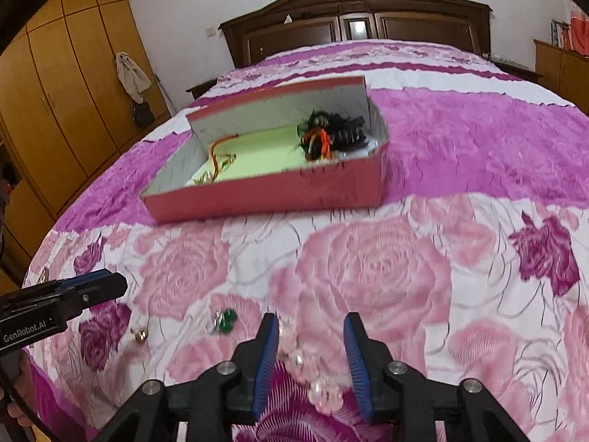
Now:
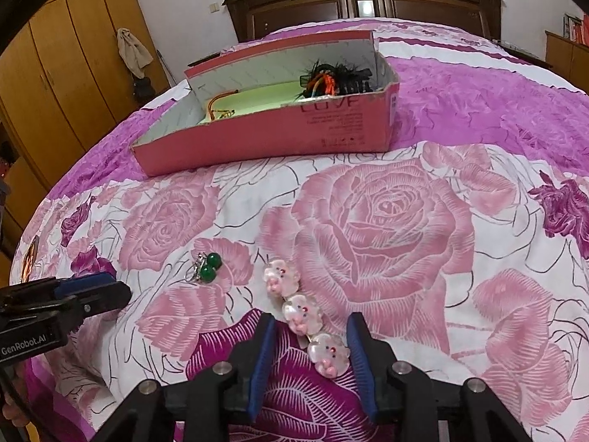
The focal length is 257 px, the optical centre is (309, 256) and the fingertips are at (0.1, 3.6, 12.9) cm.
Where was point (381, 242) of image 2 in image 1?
[371, 298]
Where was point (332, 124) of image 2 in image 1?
[329, 185]
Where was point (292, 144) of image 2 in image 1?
[293, 203]
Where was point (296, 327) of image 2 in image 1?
[298, 378]
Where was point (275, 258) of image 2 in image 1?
[282, 314]
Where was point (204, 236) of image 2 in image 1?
[219, 291]
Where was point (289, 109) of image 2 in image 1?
[290, 174]
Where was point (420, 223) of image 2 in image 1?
[404, 282]
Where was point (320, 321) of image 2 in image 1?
[317, 368]
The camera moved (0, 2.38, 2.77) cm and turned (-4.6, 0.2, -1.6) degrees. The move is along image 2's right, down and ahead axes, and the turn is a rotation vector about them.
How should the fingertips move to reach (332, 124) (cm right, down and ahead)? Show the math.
Match in image 1: (329, 185)
Lens distortion: too large to triangulate
Depth ≈ 17.1 cm
Right of the camera ≈ 1.7 cm
Down from the camera ≈ -9.7 cm
From the fingertips = (right, down, depth) − fingertips = (1.7, -9.7, 17.1) − (0.1, 3.6, 12.9) = (1.6, -13.3, 4.2) cm
If I closed now, would that point be between the fingertips? no
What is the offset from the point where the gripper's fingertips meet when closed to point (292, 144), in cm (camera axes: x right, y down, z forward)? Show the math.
Match in image 1: (293, 203)
Lens distortion: too large to triangulate
Depth ≈ 19.2 cm
Right of the camera ≈ -1.3 cm
Down from the camera ≈ -9.0 cm
From the fingertips = (right, down, depth) − fingertips = (-1.3, -9.0, 19.2) − (0.1, 3.6, 12.9) = (-1.4, -12.6, 6.3) cm
If I closed now, would that point be between the fingertips? no
